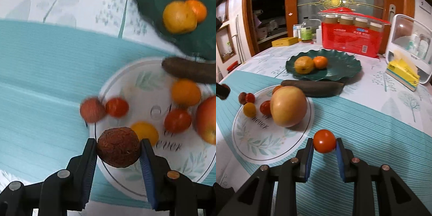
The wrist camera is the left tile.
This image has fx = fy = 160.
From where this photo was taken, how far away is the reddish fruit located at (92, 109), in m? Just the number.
0.179
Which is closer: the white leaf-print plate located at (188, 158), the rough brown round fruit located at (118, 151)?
rough brown round fruit
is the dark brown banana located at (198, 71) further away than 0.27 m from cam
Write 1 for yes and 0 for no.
0
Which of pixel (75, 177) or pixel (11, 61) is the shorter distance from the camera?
pixel (75, 177)
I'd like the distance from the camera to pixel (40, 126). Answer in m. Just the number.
0.198
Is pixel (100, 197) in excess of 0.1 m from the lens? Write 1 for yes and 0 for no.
1
